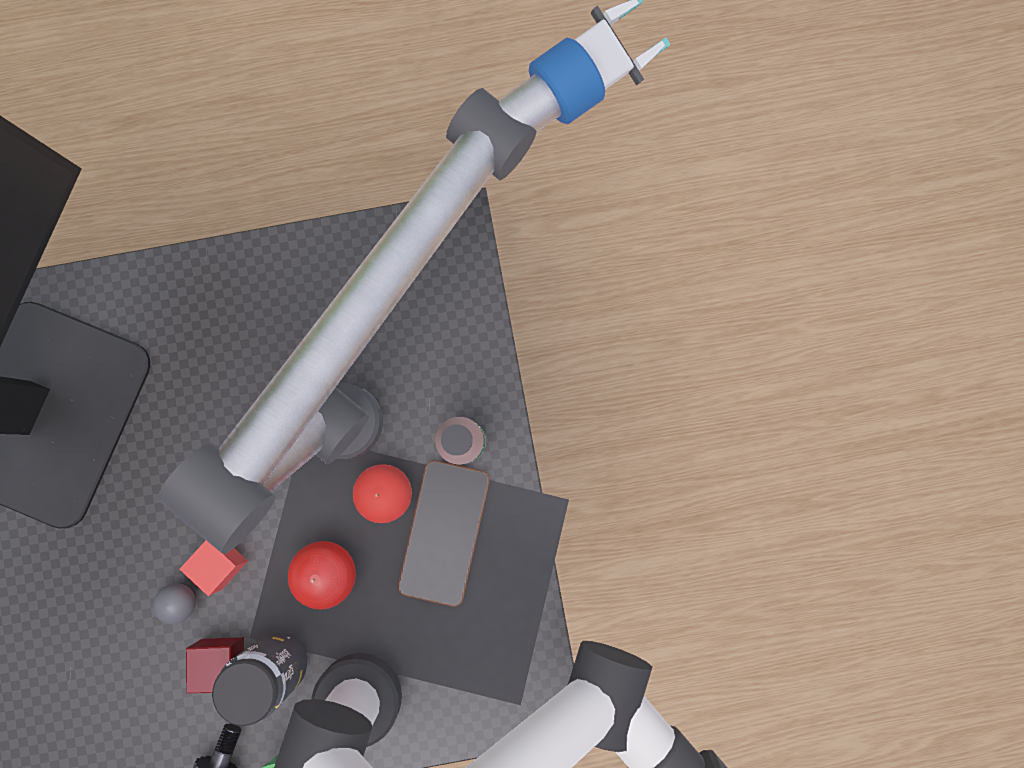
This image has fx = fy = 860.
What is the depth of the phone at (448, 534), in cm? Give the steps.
Real size ≈ 7.2 cm
Edges: (411, 526), (475, 540)
Size in the image = √((475 − 411)² + (540 − 526)²) = 66 px
Depth = focal length × real size / size in the image = 860 × 7.2 / 66 = 93.8 cm
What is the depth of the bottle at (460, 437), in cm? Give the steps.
Real size ≈ 4.5 cm
Edges: (460, 417), (460, 463)
Size in the image = 463 − 417 = 46 px
Depth = focal length × real size / size in the image = 860 × 4.5 / 46 = 84.1 cm
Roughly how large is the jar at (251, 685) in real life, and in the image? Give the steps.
Real size ≈ 11.3 cm
Edges: (221, 716), (296, 641)
Size in the image = √((296 − 221)² + (716 − 641)²) = 106 px
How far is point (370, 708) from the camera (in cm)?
85.2
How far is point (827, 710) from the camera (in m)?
1.678
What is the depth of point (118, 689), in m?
0.934
